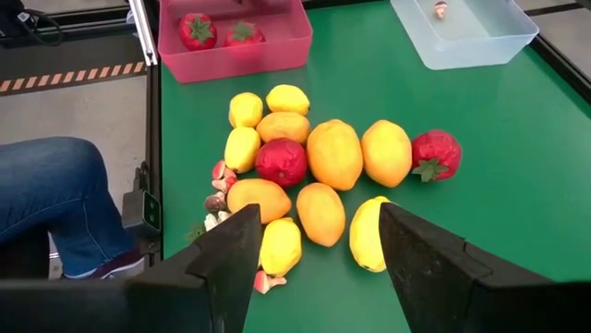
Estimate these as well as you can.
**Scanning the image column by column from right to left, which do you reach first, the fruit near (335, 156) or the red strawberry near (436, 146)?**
the red strawberry

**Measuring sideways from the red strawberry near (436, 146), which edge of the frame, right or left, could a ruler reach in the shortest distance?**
right

